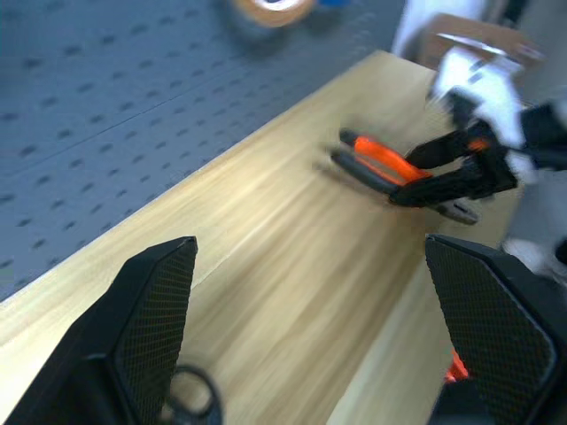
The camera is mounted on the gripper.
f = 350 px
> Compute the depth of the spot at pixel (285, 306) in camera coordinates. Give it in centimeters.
about 28.3cm
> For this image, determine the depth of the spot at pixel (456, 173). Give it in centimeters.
about 28.6cm
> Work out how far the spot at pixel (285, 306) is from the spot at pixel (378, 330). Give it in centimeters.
about 7.6cm
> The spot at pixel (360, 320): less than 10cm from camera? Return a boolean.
false
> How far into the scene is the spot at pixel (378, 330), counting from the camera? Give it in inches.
about 10.9in
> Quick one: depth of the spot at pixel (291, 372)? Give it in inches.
about 9.9in
